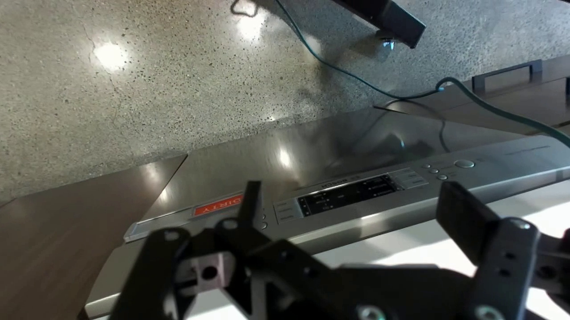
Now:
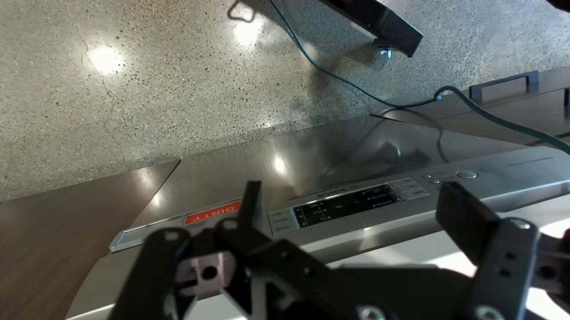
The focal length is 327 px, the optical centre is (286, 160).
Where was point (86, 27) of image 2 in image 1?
[92, 26]
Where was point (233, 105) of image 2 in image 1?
[238, 99]
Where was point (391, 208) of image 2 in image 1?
[391, 197]
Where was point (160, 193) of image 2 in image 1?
[168, 187]
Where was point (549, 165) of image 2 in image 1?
[545, 154]
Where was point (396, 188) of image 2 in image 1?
[396, 178]
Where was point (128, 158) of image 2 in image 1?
[137, 153]
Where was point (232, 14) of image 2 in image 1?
[235, 9]
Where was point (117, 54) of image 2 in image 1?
[123, 51]
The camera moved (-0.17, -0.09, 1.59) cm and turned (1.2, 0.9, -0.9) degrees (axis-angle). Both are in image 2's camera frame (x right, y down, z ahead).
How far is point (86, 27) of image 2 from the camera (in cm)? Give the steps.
Match in image 1: (92, 26)
Lens distortion: small
Corrected for the turn = (92, 26) rotated by (-1.2, -0.9, 0.9) degrees = (89, 30)
Parallax in x = 89 − 86 = 3 px, too small to triangulate
Depth by eye ≈ 93.5 cm
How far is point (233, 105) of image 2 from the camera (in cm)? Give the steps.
Match in image 1: (238, 99)
Lens distortion: small
Corrected for the turn = (238, 99) rotated by (-1.2, -0.9, 0.9) degrees = (234, 105)
Parallax in x = 234 − 233 = 1 px, too small to triangulate
Depth by eye ≈ 105.4 cm
